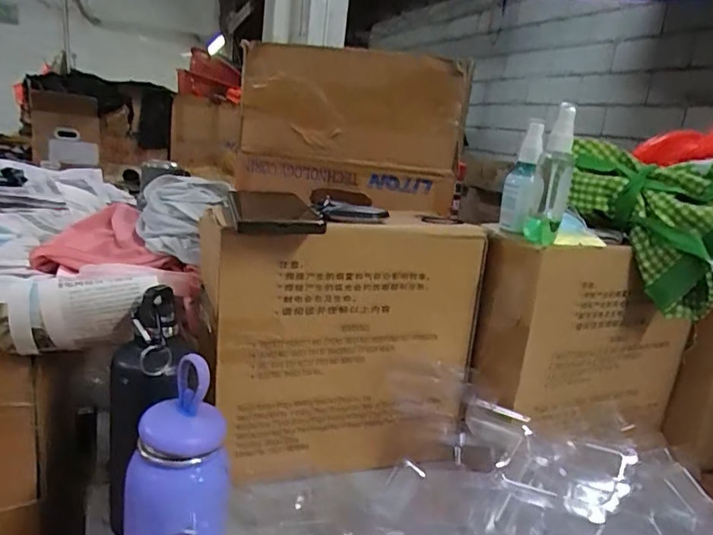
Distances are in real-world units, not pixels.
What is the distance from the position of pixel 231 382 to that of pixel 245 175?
0.389m

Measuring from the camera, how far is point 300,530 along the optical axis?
0.505 m

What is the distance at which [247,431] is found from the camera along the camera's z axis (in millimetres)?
554

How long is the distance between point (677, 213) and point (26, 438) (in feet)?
2.243

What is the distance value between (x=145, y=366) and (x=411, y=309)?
269 millimetres

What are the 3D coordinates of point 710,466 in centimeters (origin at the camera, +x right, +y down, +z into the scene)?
(45.2, 25.5, 70.4)

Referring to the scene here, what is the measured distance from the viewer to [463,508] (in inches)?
18.14

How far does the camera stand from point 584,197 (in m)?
0.637

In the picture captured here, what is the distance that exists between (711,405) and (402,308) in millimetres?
436

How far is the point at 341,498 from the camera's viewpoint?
0.552 metres

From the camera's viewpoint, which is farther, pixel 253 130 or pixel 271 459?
pixel 253 130

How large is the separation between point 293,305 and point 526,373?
25.4cm

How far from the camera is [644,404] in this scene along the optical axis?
68.9 cm

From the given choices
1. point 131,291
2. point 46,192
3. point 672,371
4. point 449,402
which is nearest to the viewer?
point 131,291

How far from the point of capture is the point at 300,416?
0.574 meters

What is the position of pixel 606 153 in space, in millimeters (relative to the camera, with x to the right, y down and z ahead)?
(296, -135, 653)

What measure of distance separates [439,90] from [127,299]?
0.477 meters

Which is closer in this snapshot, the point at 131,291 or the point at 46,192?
the point at 131,291

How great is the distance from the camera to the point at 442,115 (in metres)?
0.718

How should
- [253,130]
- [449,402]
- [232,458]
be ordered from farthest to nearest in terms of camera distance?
[253,130] > [449,402] > [232,458]

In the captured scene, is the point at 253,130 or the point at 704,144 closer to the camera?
the point at 704,144

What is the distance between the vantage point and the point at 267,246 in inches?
20.36

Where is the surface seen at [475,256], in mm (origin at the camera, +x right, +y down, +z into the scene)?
(128, -12, 593)
